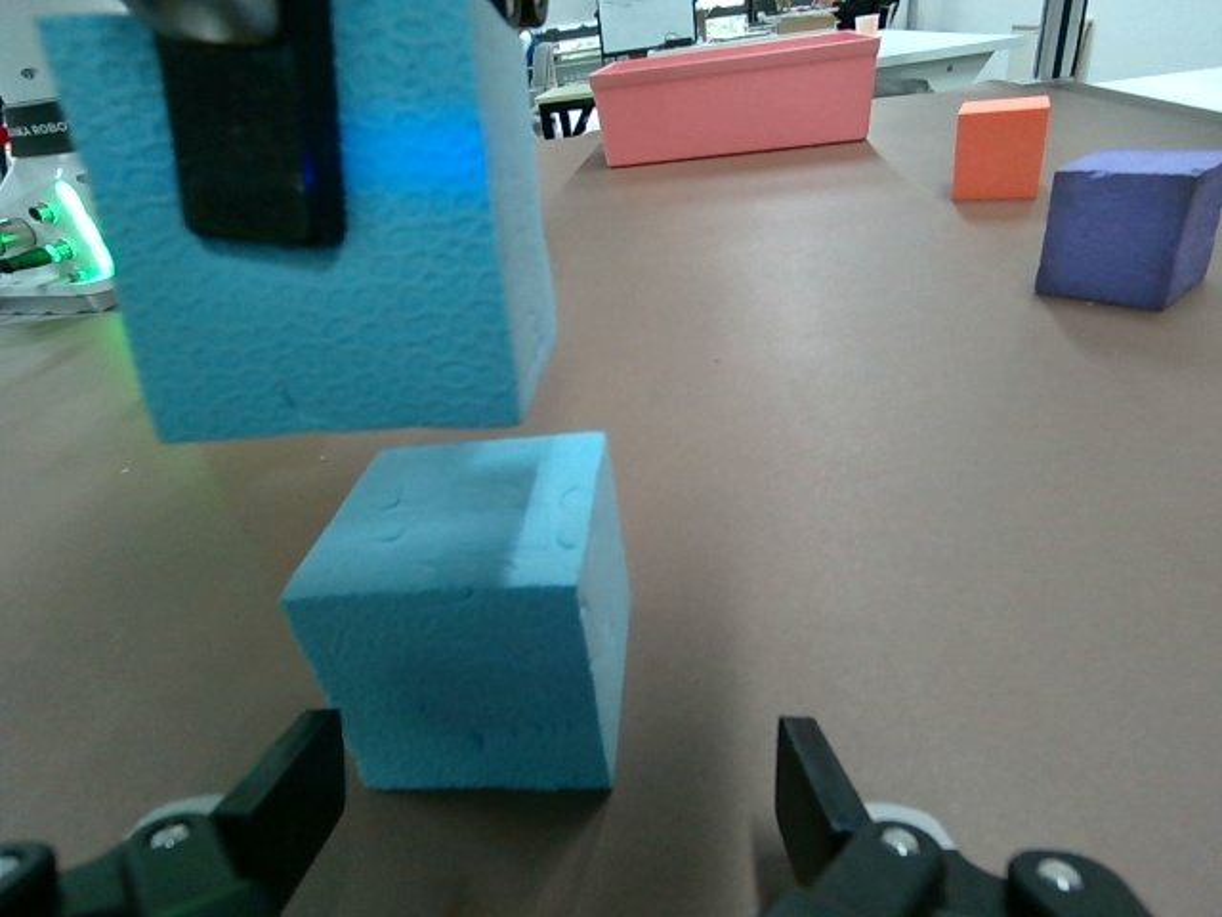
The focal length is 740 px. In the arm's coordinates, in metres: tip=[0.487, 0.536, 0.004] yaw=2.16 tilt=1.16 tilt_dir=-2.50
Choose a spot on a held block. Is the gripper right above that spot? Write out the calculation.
Held block: at (384, 287)
Spot straight below the gripper: (567, 730)
Offset right in the image ≈ -0.011 m
Offset up in the image ≈ 0.000 m
Image right, in the arm's axes = (cos(yaw), sin(yaw)) = (cos(2.16), sin(2.16)) = (-0.556, 0.831)
Image up, in the arm's axes = (-sin(yaw), cos(yaw)) = (-0.831, -0.556)
Move = offset right × image right + offset up × image up = -0.011 × (-0.556, 0.831) + 0.000 × (-0.831, -0.556) = (0.006, -0.009) m
New position = tip + move = (0.487, 0.536) + (0.006, -0.009) = (0.493, 0.527) m
Distance to move = √(0.006² + (-0.009)²) = 0.011 m
Lined up (within 0.02 m)? 0.011 < 0.02, so yes
